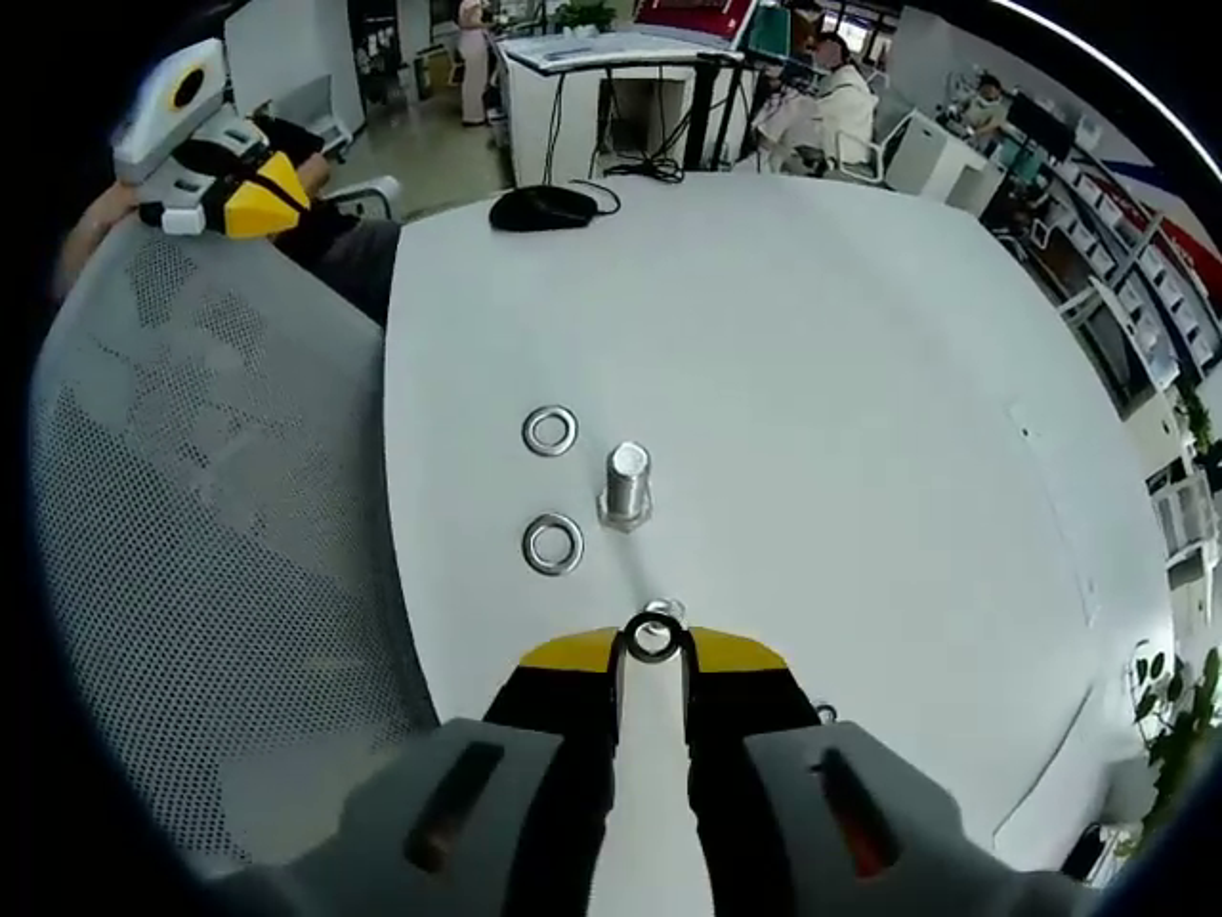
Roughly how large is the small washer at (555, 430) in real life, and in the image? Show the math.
Real size ≈ 3.5 cm
Edge pixels: (524, 430), (577, 430)
Apparent size = 577 − 524 = 53 px
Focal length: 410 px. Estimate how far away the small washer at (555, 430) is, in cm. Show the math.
Depth = focal length × real size / apparent size = 410 × 3.5 / 53 = 27.1 cm
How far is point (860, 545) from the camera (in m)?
0.236
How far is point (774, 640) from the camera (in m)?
0.207
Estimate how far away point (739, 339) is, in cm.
30.5
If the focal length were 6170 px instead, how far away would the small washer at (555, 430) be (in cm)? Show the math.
Depth = focal length × real size / apparent size = 6170 × 3.5 / 53 = 407.5 cm
